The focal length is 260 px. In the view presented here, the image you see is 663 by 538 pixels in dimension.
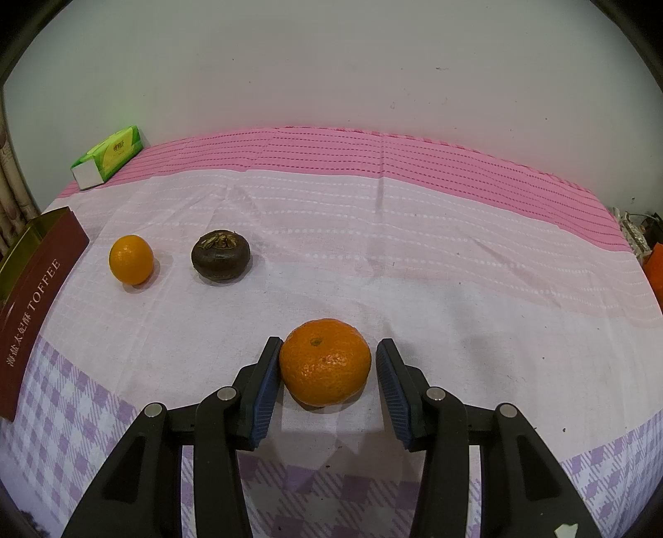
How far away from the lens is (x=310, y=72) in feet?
0.870

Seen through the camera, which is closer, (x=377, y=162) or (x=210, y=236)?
(x=210, y=236)

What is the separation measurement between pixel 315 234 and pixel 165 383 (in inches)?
5.39

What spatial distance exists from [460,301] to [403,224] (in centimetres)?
7.6

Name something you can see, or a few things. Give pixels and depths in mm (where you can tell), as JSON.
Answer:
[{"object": "green box", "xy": [109, 157]}, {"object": "dimpled orange mandarin", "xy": [325, 362], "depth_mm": 93}, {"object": "worktop", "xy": [414, 256], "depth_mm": 165}, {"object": "dark fruit", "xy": [221, 255], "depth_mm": 143}]

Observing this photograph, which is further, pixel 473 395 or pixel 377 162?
pixel 377 162

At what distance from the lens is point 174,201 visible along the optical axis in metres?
0.215

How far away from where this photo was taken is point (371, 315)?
0.137 meters

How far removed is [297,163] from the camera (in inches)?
10.09

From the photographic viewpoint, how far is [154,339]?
0.124m

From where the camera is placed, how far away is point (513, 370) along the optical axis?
0.368 ft

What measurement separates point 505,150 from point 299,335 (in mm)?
411

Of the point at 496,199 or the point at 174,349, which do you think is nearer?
the point at 174,349

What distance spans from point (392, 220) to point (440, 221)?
0.141 feet

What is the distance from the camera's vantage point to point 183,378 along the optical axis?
11.1 cm

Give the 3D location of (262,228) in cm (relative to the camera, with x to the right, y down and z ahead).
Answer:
(-5.1, -4.0, 18.3)

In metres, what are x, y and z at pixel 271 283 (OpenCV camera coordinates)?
(-0.035, 0.001, 0.151)

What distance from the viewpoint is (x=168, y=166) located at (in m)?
0.278
